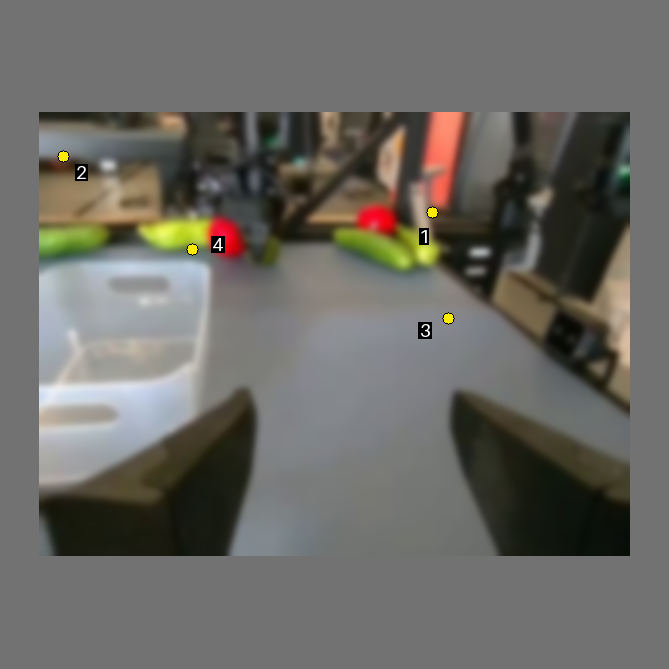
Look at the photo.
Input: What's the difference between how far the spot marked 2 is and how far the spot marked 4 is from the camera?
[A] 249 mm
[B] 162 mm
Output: A
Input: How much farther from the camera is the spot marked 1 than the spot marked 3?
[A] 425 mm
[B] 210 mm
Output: A
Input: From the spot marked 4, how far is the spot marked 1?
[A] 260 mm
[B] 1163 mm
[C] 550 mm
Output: C
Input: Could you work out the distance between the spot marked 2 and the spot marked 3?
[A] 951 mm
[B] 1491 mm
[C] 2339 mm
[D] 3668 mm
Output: A
